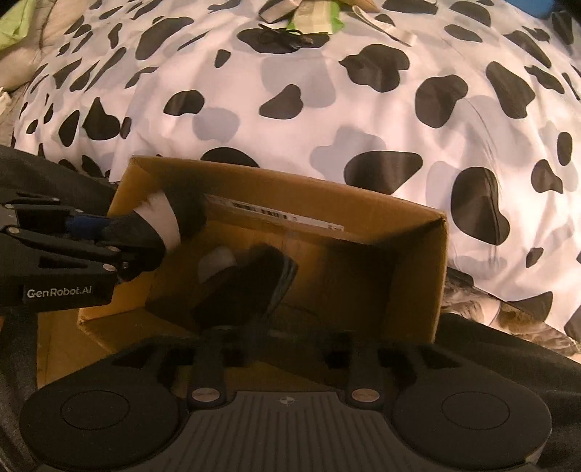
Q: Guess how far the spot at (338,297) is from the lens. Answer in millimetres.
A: 237 millimetres
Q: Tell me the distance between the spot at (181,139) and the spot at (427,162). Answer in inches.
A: 9.0 inches
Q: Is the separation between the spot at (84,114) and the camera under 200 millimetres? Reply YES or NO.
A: NO
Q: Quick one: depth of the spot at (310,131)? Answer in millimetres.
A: 210 millimetres
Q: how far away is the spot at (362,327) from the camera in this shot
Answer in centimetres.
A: 22.6 centimetres
